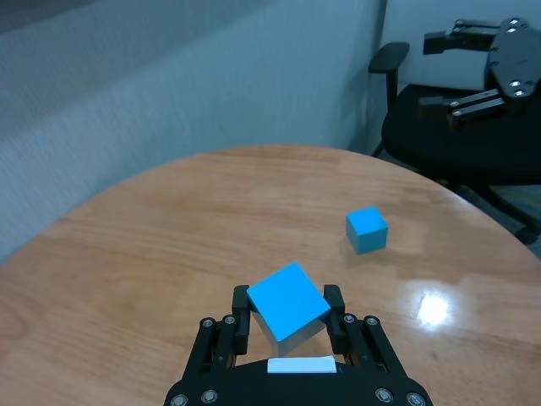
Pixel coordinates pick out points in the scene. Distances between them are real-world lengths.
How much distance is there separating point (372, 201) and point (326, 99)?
71.1 cm

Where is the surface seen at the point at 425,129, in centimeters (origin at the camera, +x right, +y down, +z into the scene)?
(48.0, -23.1, 99.6)

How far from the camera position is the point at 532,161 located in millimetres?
833

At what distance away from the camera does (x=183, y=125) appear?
57.8cm

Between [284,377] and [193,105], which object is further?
[193,105]

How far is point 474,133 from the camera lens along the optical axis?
948 mm

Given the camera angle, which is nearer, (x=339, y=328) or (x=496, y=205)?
(x=339, y=328)

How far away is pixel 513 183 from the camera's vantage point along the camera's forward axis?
0.869 m

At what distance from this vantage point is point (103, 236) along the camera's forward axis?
40.3 centimetres

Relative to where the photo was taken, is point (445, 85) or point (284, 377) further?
point (445, 85)

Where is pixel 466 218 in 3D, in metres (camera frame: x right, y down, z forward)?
(0.204, 0.012, 0.337)

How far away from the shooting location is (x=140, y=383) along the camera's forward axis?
269 millimetres

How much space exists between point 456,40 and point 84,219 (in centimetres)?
46.4

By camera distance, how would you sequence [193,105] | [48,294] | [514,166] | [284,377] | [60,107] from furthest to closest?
[514,166] → [193,105] → [60,107] → [48,294] → [284,377]

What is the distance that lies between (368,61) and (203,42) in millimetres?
838

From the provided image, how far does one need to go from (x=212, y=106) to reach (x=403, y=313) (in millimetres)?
492

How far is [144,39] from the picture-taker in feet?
1.539

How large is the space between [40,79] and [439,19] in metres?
1.120

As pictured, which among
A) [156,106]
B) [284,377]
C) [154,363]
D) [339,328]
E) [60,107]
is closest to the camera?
[284,377]

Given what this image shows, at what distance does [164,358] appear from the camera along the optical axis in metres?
0.281

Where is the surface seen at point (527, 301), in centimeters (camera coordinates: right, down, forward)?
(21.3, 7.7, 26.8)

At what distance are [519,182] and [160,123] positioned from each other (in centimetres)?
89.5

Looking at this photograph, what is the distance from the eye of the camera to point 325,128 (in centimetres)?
106.2
